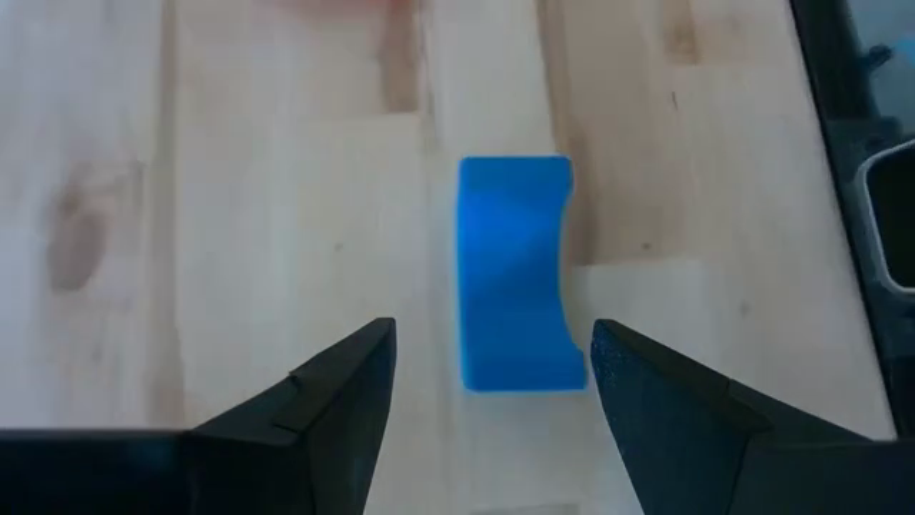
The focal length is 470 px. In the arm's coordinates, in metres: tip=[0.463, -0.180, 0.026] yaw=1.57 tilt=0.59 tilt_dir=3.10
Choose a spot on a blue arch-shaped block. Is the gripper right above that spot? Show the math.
Blue arch-shaped block: at (518, 272)
Spot straight below the gripper: (496, 347)
Offset right in the picture ≈ 0.006 m
Offset up in the picture ≈ 0.021 m
Picture right, in the arm's axes = (cos(yaw), sin(yaw)) = (cos(1.57), sin(1.57)) = (0.001, 1.000)
Picture up, in the arm's axes = (-sin(yaw), cos(yaw)) = (-1.000, 0.001)
Move = offset right × picture right + offset up × picture up = 0.006 × (0.001, 1.000) + 0.021 × (-1.000, 0.001) = (-0.021, 0.006) m
Goal = tip + move = (0.463, -0.180) + (-0.021, 0.006) = (0.442, -0.174) m
Distance to move = √((-0.021)² + 0.006²) = 0.022 m
Lined up (within 0.02 m)? 0.022 ≥ 0.02, so no
